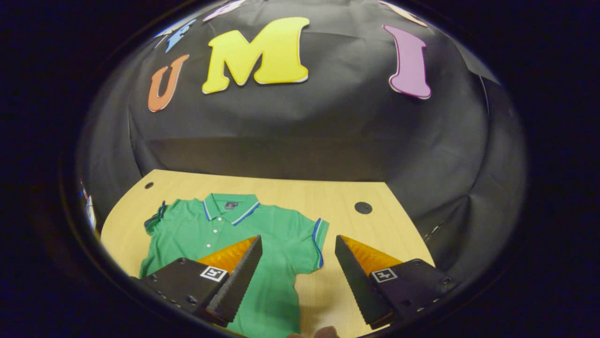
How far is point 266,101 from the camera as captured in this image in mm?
364

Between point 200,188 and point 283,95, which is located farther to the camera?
point 200,188

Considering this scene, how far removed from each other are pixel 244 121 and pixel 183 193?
1.167ft

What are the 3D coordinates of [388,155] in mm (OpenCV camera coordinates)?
(296, -68, 444)

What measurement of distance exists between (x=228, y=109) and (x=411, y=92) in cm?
56.0

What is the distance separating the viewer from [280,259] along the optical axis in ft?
0.834

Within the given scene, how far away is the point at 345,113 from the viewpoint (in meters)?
0.371

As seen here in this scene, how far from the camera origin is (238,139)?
17.01 inches

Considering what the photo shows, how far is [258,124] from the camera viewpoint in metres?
0.402

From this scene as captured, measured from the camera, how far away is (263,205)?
39.8cm

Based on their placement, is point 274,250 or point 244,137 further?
point 244,137

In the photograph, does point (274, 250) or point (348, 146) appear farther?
point (348, 146)

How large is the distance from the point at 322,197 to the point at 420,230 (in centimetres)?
56.3

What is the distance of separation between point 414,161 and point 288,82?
50.7cm

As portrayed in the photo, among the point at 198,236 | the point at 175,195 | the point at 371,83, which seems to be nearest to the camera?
the point at 198,236

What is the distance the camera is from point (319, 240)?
0.996 ft

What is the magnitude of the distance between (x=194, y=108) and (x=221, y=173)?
0.299 m

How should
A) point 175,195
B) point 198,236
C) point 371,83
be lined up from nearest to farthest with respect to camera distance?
1. point 198,236
2. point 371,83
3. point 175,195

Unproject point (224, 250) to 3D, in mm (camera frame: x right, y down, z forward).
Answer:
(-66, 77, 102)

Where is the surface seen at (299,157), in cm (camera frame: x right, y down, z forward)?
(-0.4, -5.6, 46.8)

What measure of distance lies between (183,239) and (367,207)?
1.655ft

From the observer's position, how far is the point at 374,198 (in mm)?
437

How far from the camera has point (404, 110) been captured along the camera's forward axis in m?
0.338
